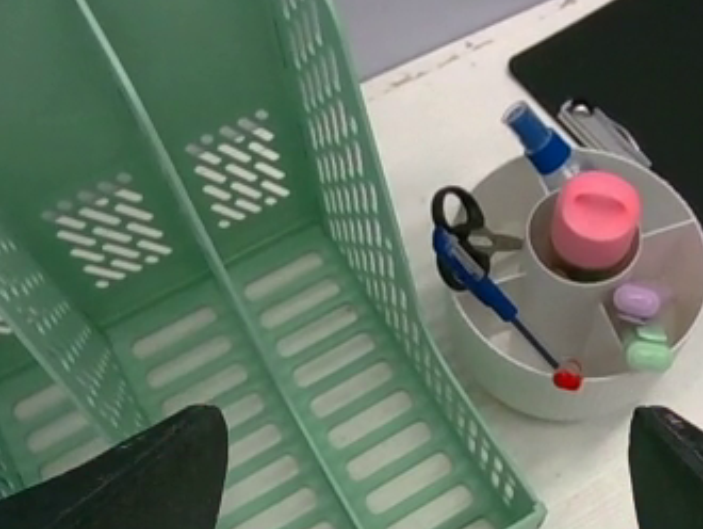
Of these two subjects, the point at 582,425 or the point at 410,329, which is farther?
the point at 582,425

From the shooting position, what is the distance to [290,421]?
517mm

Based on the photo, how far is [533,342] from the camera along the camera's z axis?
45.0cm

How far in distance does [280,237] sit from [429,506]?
20.3 centimetres

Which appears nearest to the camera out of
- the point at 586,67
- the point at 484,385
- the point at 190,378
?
the point at 484,385

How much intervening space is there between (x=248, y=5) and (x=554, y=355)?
236mm

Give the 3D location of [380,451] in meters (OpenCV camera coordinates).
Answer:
(0.018, 0.114, 0.504)

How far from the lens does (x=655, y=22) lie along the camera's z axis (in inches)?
25.68

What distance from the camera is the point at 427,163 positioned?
60.8 centimetres

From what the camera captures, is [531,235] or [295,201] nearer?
[531,235]

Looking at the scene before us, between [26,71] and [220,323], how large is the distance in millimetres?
222

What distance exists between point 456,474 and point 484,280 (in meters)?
0.13

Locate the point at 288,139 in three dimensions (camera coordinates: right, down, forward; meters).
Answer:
(-0.035, -0.070, 0.490)

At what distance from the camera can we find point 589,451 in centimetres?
49.2

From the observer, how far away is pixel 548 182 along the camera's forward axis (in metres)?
0.47

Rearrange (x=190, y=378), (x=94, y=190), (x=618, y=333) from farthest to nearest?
1. (x=190, y=378)
2. (x=94, y=190)
3. (x=618, y=333)

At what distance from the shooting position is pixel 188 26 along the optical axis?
1.293ft

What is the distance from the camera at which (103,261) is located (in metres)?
0.50

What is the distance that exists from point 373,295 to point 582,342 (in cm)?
14.4

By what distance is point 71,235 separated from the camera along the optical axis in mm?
467

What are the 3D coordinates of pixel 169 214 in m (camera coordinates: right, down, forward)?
(-0.102, -0.028, 0.493)

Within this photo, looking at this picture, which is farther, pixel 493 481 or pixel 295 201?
pixel 295 201

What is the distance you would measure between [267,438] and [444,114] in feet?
0.90
